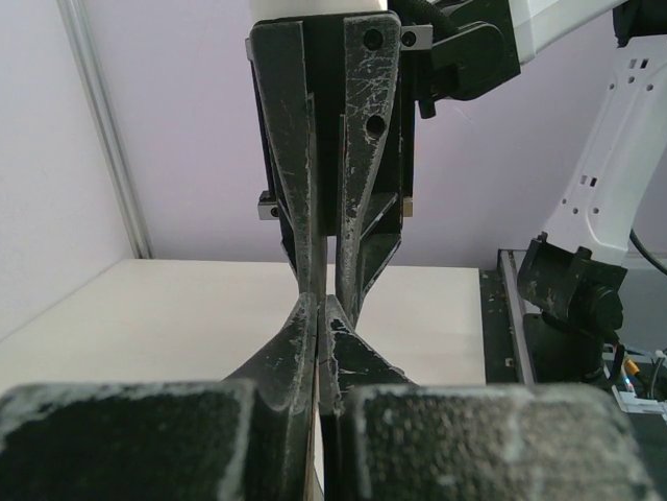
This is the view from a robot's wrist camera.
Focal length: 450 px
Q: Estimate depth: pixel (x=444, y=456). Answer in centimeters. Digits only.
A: 3.1
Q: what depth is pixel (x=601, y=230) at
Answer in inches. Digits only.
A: 16.0
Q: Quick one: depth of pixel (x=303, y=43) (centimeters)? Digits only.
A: 17.4
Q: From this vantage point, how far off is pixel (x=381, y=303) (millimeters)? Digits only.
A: 668
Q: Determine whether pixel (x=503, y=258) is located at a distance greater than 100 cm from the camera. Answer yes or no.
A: No.
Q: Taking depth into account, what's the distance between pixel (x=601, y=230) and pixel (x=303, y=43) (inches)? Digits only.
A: 13.7
